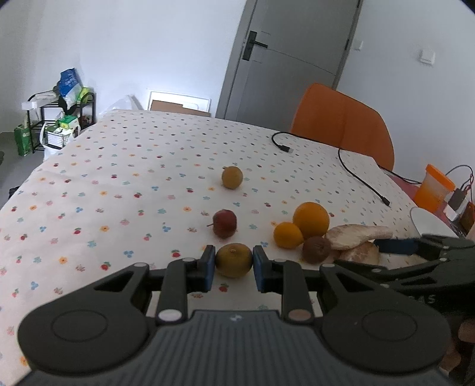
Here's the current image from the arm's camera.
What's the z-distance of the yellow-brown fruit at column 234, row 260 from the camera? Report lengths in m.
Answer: approx. 0.13 metres
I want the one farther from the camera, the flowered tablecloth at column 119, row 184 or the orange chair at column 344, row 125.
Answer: the orange chair
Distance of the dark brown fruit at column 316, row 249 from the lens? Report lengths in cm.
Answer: approx. 18 centimetres
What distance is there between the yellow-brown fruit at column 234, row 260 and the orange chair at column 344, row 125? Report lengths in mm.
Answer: approx. 757 millimetres
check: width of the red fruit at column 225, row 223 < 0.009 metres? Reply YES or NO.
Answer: NO
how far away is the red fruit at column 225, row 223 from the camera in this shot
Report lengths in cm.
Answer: approx. 18 centimetres
